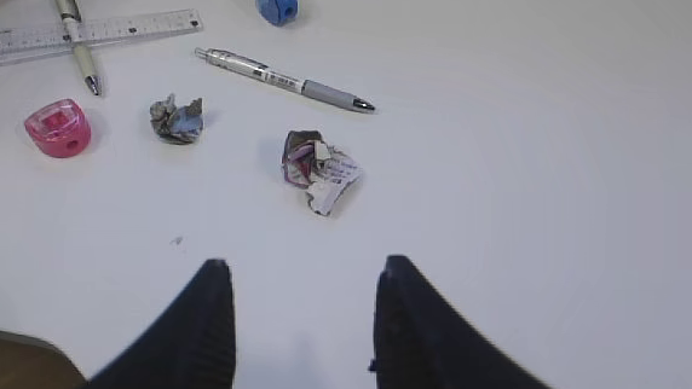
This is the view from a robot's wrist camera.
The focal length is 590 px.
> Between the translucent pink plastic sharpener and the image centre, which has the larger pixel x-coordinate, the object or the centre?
the centre
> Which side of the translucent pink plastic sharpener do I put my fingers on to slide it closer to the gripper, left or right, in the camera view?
left
